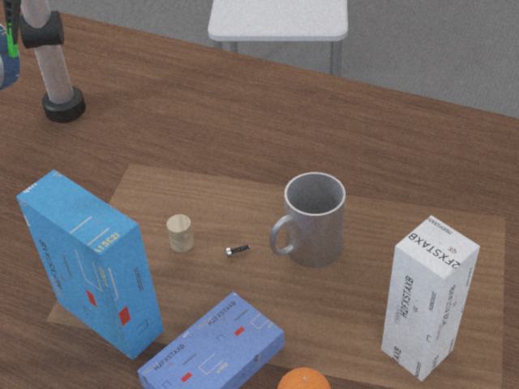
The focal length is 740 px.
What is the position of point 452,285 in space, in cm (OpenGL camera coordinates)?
(21.4, -10.1, -81.5)

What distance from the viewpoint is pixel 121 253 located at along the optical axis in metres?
0.845

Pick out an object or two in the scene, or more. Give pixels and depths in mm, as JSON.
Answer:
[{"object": "mug", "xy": [312, 230], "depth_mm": 1009}]

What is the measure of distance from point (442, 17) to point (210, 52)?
6.385 ft

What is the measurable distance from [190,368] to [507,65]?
2.340 m

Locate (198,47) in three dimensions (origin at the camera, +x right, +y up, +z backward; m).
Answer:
(-0.123, 0.294, -1.473)

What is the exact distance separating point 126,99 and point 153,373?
612mm

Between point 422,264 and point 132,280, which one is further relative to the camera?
point 132,280

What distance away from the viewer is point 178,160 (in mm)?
1242

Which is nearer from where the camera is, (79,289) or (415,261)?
(415,261)

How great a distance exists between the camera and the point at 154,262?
108.7cm

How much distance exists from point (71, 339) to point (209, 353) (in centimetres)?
20.3

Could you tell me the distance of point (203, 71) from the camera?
4.641 ft

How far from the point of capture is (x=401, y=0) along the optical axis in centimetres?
324.0

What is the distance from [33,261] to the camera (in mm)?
1099

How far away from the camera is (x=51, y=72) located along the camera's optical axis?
1.258m

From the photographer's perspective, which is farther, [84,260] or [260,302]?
[260,302]

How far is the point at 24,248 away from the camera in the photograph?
44.02 inches
